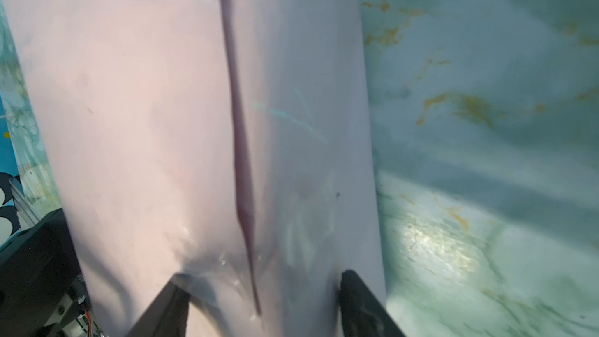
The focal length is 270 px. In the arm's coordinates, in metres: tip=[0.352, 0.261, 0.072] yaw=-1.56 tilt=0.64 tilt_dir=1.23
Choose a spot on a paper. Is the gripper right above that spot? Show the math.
Paper: pixel (144, 81)
Going straight down, the gripper lands at: (260, 286)
Error right in the picture ≈ -0.020 m
Error up in the picture ≈ 0.066 m
Picture right, in the arm's axes = (cos(yaw), sin(yaw)) = (cos(-1.56), sin(-1.56)) = (0.011, -1.000)
Picture up, in the arm's axes = (-sin(yaw), cos(yaw)) = (1.000, 0.011)
Move = error right * picture right + error up * picture up = -0.020 * (0.011, -1.000) + 0.066 * (1.000, 0.011) = (0.066, 0.021) m
New position = tip + move = (0.352, 0.261) + (0.066, 0.021) = (0.418, 0.282) m
Length of the move = sqrt(0.066^2 + 0.021^2) = 0.069 m
Lined up (within 0.02 m)? 0.069 >= 0.02, so no
